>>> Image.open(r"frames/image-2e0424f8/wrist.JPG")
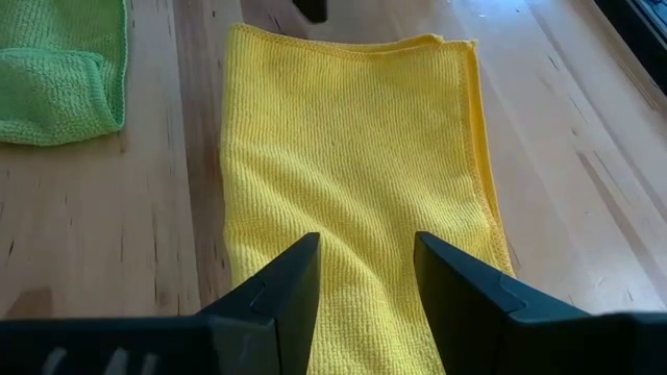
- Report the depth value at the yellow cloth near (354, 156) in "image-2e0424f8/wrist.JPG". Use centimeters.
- ~20.6 centimeters
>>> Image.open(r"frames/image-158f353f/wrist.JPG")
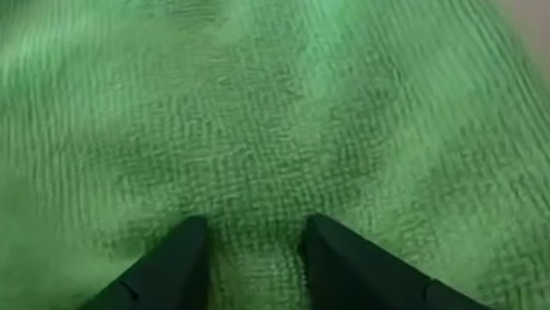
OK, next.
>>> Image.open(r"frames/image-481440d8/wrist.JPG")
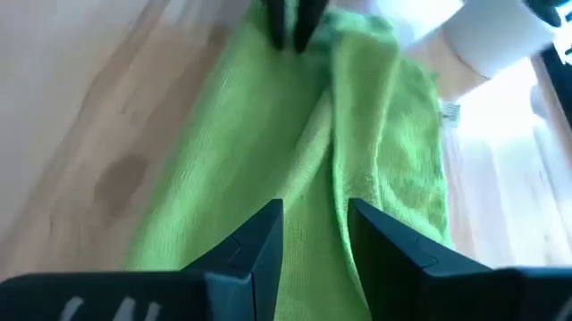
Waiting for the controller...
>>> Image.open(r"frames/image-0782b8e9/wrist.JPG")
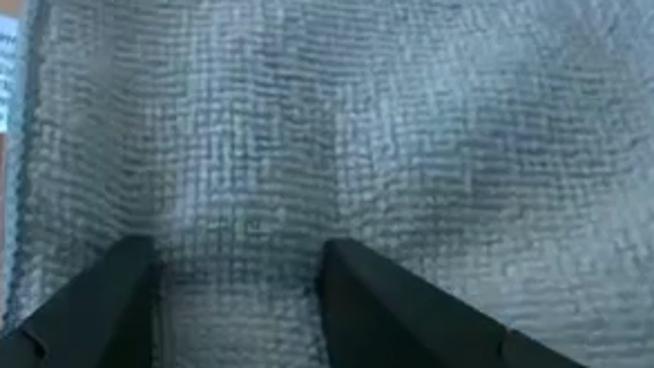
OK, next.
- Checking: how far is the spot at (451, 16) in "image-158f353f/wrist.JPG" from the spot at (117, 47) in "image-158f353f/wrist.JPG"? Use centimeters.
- ~8.3 centimeters
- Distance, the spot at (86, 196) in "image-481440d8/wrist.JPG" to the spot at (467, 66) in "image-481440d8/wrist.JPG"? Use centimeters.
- ~39.7 centimeters
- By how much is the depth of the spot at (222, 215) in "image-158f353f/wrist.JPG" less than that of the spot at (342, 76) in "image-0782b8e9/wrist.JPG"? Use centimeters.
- 2.2 centimeters
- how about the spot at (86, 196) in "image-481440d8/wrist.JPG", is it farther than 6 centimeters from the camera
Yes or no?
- yes
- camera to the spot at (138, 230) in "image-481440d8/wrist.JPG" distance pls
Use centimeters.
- ~13.4 centimeters
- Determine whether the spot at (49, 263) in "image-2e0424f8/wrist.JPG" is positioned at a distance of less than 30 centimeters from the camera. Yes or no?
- yes
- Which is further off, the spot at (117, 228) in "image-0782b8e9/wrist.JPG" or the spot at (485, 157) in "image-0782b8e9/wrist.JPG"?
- the spot at (485, 157) in "image-0782b8e9/wrist.JPG"
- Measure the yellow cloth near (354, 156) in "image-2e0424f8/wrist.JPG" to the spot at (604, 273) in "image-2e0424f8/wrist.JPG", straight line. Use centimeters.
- ~17.6 centimeters
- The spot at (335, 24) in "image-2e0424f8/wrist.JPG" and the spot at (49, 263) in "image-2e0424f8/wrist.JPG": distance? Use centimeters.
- ~22.5 centimeters
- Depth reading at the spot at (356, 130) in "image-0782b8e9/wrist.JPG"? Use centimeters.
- ~12.7 centimeters
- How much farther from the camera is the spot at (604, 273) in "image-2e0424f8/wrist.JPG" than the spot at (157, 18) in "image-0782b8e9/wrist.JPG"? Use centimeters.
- 8.4 centimeters
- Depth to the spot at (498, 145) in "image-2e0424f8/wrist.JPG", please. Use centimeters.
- ~23.8 centimeters
